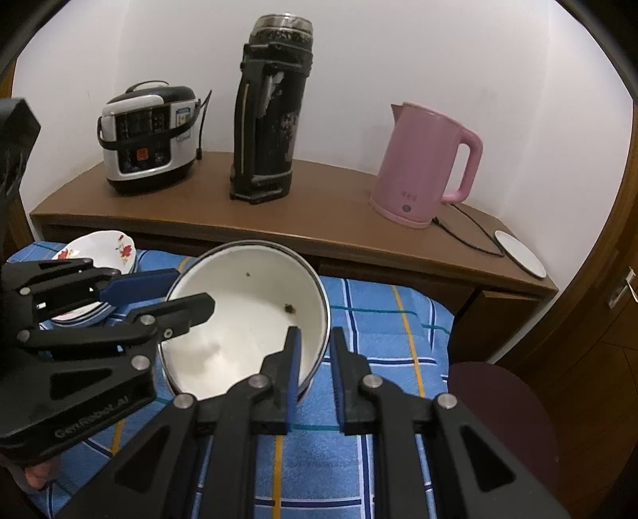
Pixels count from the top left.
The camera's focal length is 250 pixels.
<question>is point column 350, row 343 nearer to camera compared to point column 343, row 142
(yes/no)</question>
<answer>Yes</answer>
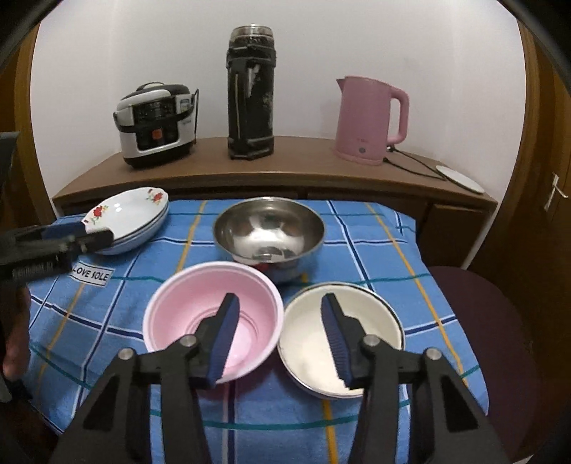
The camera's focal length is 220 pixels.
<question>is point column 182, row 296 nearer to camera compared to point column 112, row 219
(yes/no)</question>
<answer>Yes</answer>
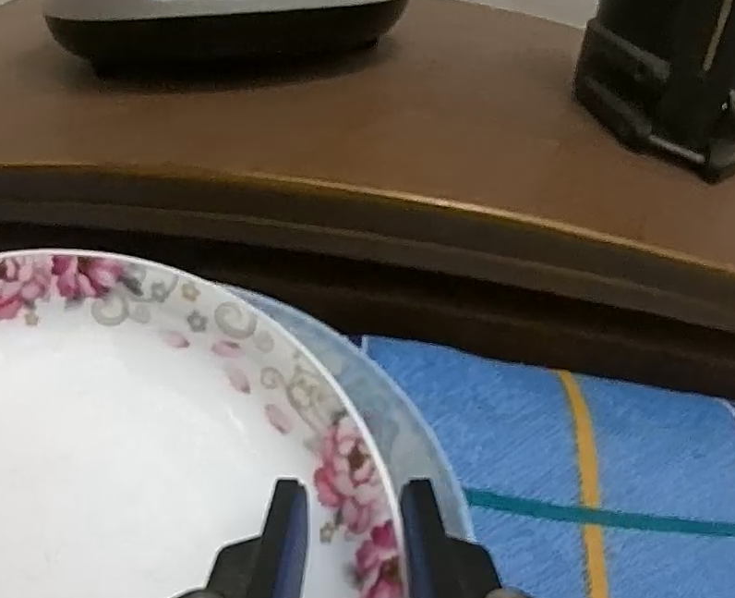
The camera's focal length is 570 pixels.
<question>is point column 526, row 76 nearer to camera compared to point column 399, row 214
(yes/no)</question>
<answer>No</answer>
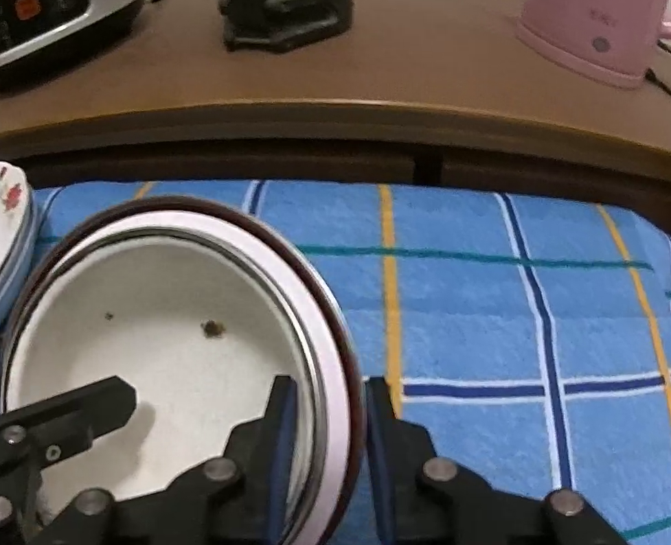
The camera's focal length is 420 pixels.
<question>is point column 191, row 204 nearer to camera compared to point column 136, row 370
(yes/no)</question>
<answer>Yes</answer>
